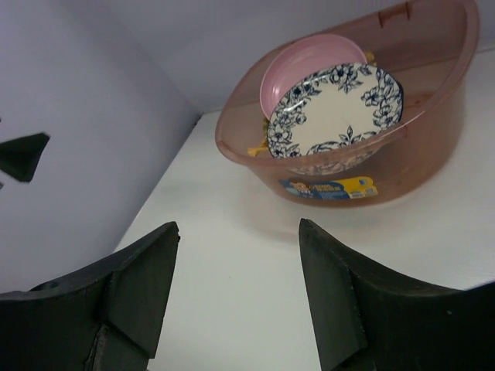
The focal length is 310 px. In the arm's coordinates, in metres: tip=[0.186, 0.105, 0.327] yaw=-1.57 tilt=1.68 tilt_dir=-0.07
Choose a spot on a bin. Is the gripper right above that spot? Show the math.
Bin: at (436, 127)
Going straight down, the gripper lands: below the picture
Error right in the picture ≈ 0.156 m
Error up in the picture ≈ 0.220 m
Picture right, in the arm's axes = (cos(yaw), sin(yaw)) = (cos(-1.57), sin(-1.57)) = (0.001, -1.000)
Picture up, in the arm's axes = (-sin(yaw), cos(yaw)) = (1.000, 0.001)
Move = error right × picture right + error up × picture up = 0.156 × (0.001, -1.000) + 0.220 × (1.000, 0.001) = (0.220, -0.156) m
Target = tip + move = (0.186, 0.105) + (0.220, -0.156) = (0.406, -0.051) m
Distance to move = √(0.220² + (-0.156)²) = 0.270 m
Lined up (within 0.02 m)? 0.270 ≥ 0.02, so no
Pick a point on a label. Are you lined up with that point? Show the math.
Label: at (329, 188)
Going straight down, the gripper lands: below the picture
Error right in the picture ≈ 0.007 m
Error up in the picture ≈ 0.227 m
Picture right, in the arm's axes = (cos(yaw), sin(yaw)) = (cos(-1.57), sin(-1.57)) = (0.001, -1.000)
Picture up, in the arm's axes = (-sin(yaw), cos(yaw)) = (1.000, 0.001)
Move = error right × picture right + error up × picture up = 0.007 × (0.001, -1.000) + 0.227 × (1.000, 0.001) = (0.227, -0.007) m
Target = tip + move = (0.186, 0.105) + (0.227, -0.007) = (0.413, 0.098) m
Distance to move = √(0.227² + (-0.007)²) = 0.227 m
Lined up (within 0.02 m)? 0.227 ≥ 0.02, so no
